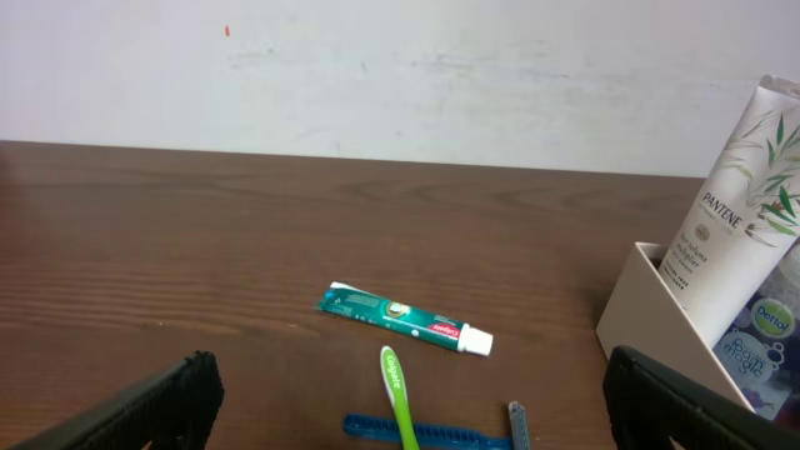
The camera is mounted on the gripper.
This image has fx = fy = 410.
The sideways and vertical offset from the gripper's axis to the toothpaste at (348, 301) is 4.5 cm to the left and 13.1 cm down.
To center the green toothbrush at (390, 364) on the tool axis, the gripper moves 0.8 cm to the left and 13.5 cm down.
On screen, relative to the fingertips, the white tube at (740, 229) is higher.
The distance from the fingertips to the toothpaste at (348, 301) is 24.6 cm.
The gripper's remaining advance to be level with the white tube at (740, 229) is 12.8 cm.
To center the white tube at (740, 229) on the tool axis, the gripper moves 18.7 cm to the right and 2.7 cm down.
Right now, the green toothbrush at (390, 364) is 19.3 cm from the gripper tips.
